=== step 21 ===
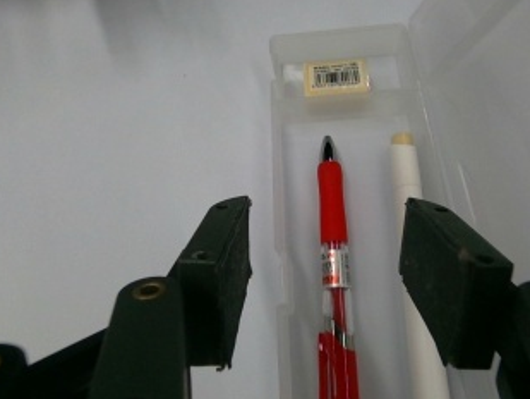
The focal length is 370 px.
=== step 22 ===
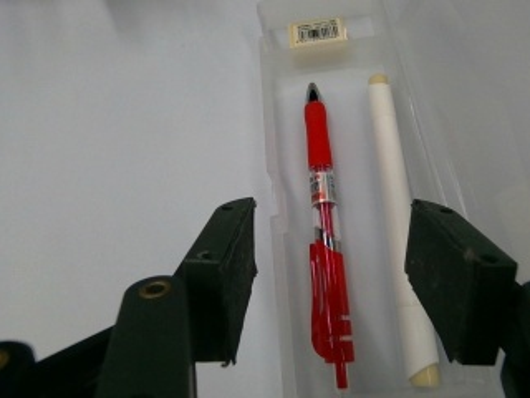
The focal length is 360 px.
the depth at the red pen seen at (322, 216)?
Looks like 6.3 inches.
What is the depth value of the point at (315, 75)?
About 8.2 inches.
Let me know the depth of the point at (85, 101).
It's roughly 9.1 inches from the lens.
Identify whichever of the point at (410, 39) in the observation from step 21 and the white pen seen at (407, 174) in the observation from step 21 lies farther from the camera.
The point at (410, 39) in the observation from step 21, by depth.
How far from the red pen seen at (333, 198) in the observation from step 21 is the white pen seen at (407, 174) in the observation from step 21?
About 1.3 inches.
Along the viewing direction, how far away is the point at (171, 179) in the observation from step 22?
7.7 inches or so.
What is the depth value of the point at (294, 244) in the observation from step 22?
Its depth is about 6.6 inches.
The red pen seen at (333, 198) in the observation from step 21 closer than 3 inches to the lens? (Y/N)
N.
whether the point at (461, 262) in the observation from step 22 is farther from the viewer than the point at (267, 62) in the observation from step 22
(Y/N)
N.
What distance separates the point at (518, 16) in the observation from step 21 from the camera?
It's 4.8 inches away.
